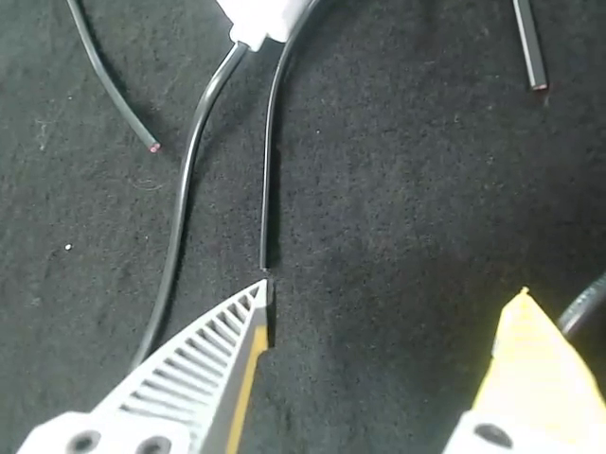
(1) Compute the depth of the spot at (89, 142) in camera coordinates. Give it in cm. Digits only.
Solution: 18
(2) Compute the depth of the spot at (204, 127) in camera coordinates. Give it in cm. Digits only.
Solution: 16
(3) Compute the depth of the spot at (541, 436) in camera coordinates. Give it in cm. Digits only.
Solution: 7
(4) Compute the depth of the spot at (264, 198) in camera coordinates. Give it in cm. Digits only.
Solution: 15
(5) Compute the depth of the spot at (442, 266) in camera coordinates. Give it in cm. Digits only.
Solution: 13
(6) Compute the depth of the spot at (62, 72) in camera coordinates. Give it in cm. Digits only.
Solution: 18
